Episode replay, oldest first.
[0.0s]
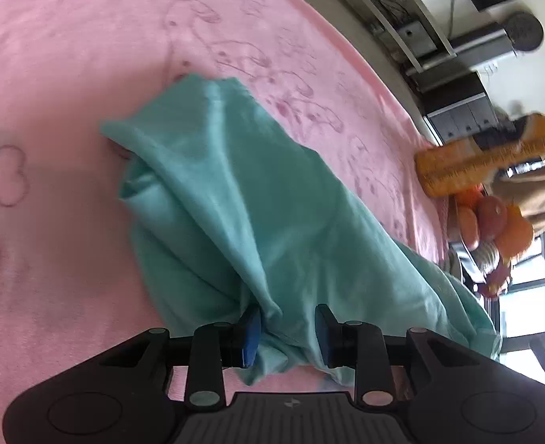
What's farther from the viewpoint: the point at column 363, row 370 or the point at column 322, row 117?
The point at column 322, row 117
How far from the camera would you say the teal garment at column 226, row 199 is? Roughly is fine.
Roughly 139 millimetres
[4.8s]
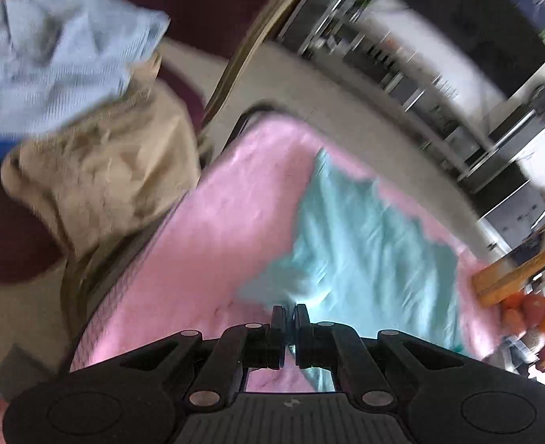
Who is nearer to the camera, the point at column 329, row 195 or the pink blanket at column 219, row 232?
The pink blanket at column 219, row 232
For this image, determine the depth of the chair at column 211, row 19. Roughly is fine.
Roughly 355 millimetres
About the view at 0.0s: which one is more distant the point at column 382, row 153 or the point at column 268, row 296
The point at column 382, row 153
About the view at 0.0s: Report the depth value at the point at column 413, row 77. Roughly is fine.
Roughly 1945 millimetres
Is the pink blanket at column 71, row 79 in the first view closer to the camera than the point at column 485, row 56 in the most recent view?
Yes
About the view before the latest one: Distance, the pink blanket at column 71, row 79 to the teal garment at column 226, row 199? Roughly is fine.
Roughly 115 millimetres
